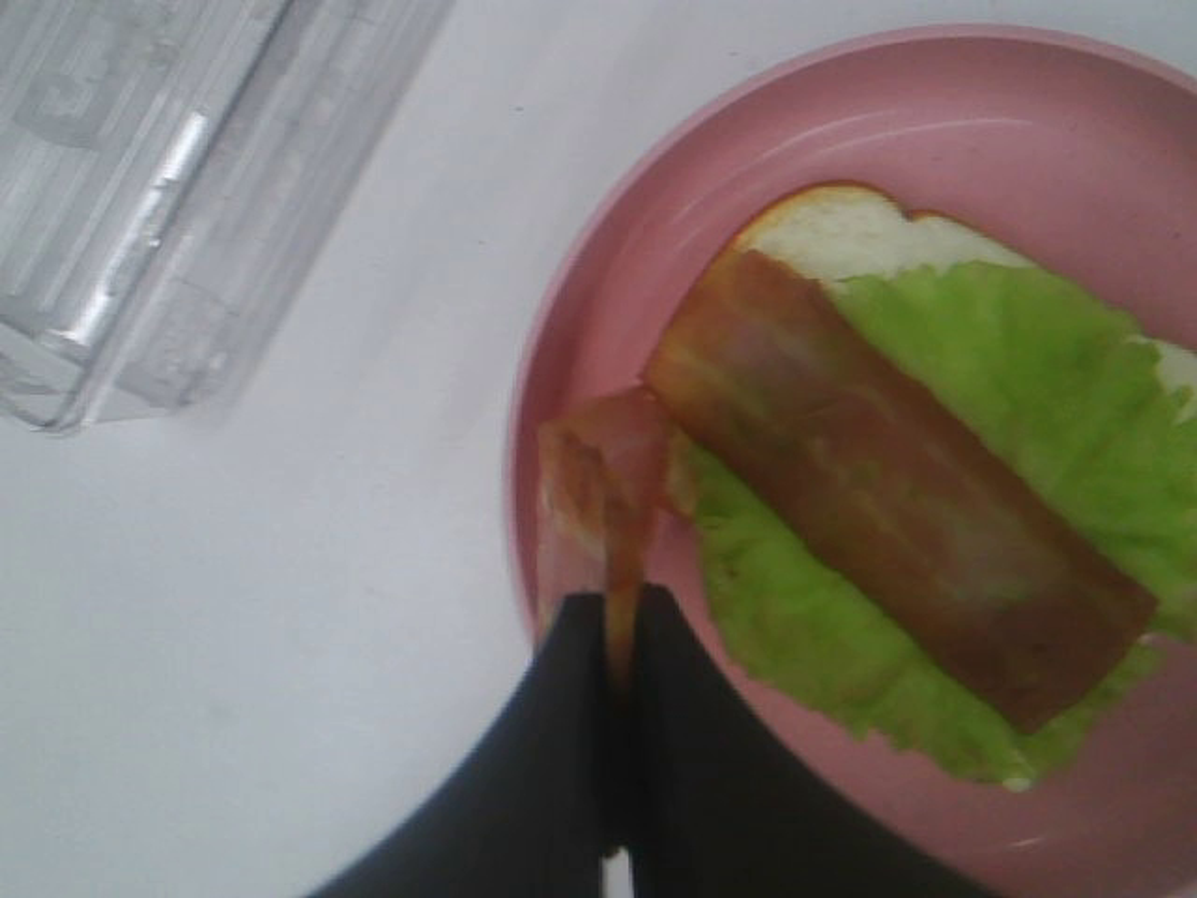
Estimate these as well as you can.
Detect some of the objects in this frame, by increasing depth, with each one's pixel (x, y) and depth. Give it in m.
green lettuce leaf: [1061, 384]; 0.219 m
white bread slice: [829, 234]; 0.227 m
pink plate: [1076, 154]; 0.238 m
clear plastic container: [173, 173]; 0.276 m

